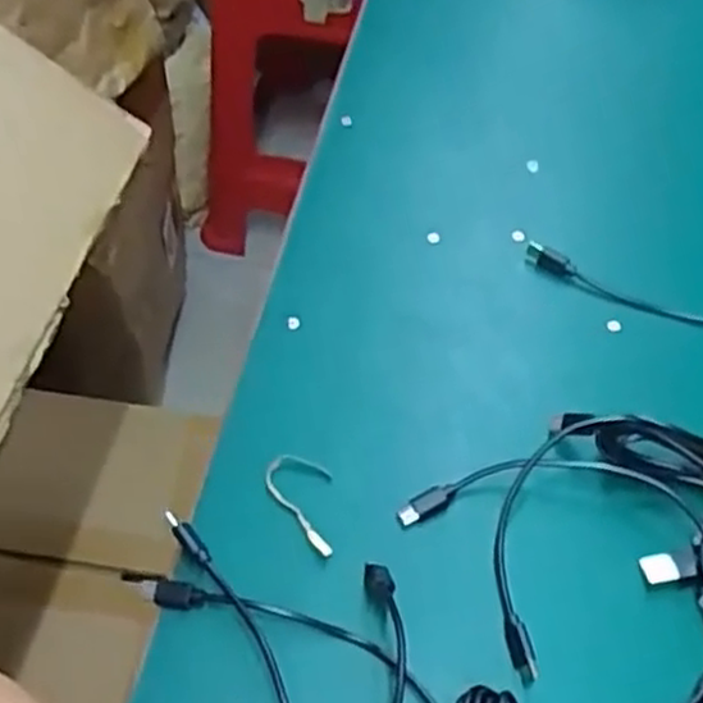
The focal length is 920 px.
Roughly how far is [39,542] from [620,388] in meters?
0.67

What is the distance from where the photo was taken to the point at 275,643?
374mm

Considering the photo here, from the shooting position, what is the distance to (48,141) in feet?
1.88

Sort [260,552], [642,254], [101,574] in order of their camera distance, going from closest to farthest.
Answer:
1. [260,552]
2. [642,254]
3. [101,574]

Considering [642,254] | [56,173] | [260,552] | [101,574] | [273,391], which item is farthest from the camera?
[101,574]

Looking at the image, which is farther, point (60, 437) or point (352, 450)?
point (60, 437)

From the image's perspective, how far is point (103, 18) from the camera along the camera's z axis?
36.39 inches

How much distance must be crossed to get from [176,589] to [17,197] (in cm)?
28.7

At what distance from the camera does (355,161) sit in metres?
0.53

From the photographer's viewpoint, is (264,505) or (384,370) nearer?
(264,505)

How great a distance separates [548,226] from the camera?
0.51 m

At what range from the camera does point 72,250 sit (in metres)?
0.57

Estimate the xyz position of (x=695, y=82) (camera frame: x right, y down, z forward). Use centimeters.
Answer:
(20.7, -16.1, 55.0)

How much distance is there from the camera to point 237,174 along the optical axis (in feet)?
4.25

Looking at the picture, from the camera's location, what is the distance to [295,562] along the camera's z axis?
0.39 metres

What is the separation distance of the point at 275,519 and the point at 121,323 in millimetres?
740

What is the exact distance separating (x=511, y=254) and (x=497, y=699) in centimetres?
23.9

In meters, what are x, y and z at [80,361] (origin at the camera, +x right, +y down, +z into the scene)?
(-0.303, 0.012, 1.030)

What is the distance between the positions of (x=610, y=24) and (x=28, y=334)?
1.321ft

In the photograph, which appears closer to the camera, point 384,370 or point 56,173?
point 384,370

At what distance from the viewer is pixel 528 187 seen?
0.52 meters

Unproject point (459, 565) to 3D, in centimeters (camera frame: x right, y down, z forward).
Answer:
(4.7, 9.3, 39.8)

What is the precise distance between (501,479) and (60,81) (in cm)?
40.5
